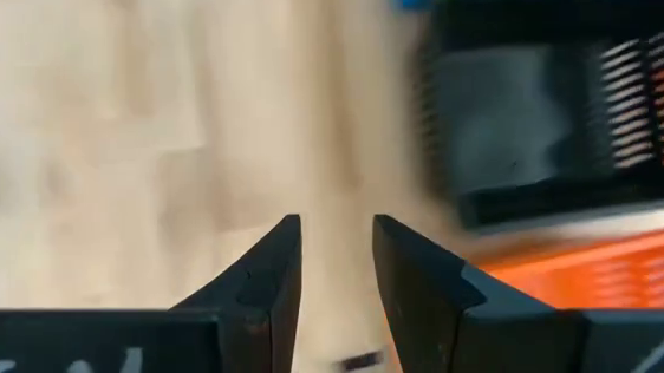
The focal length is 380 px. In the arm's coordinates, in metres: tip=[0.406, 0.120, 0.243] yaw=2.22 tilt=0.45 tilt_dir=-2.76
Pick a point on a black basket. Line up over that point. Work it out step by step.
Black basket: pixel (551, 135)
Spot straight below the gripper: (281, 203)
Gap right in the picture ≈ 0.270 m
Gap up in the picture ≈ 0.069 m
Picture right, in the arm's axes = (cos(yaw), sin(yaw)) = (cos(2.22), sin(2.22)) = (-0.605, 0.797)
Picture up, in the arm's axes = (-sin(yaw), cos(yaw)) = (-0.797, -0.605)
Move = gap right · picture right + gap up · picture up = 0.270 · (-0.605, 0.797) + 0.069 · (-0.797, -0.605) = (-0.218, 0.173) m
Goal = tip + move = (0.406, 0.120) + (-0.218, 0.173) = (0.188, 0.293) m
Length of the move = √((-0.218)² + 0.173²) = 0.278 m
Lined up before the move (within 0.02 m)? 0.278 ≥ 0.02, so no
